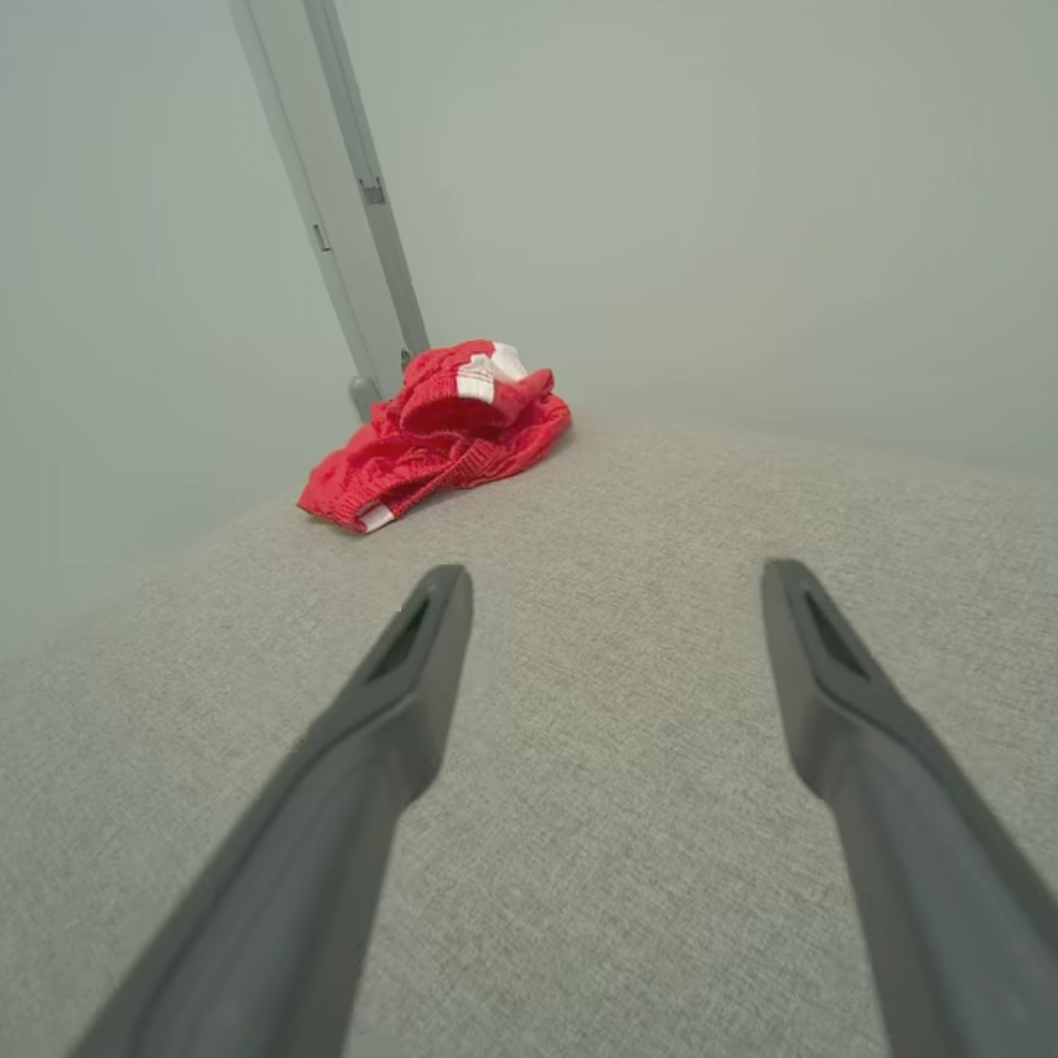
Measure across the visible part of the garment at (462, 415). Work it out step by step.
True span ≈ 17.3 cm
Edges: (309, 478), (553, 379)
Span in pixels = sqrt((553 - 309)^2 + (478 - 379)^2) = 263 px
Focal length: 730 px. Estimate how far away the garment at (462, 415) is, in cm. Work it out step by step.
Distance from the camera = focal length * true span / span in pixels = 730 * 17.3 / 263 = 48.0 cm
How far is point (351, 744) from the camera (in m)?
0.077
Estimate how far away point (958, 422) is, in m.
0.666
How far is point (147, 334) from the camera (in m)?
0.876
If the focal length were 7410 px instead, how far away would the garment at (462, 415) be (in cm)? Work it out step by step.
Distance from the camera = focal length * true span / span in pixels = 7410 * 17.3 / 263 = 487.4 cm
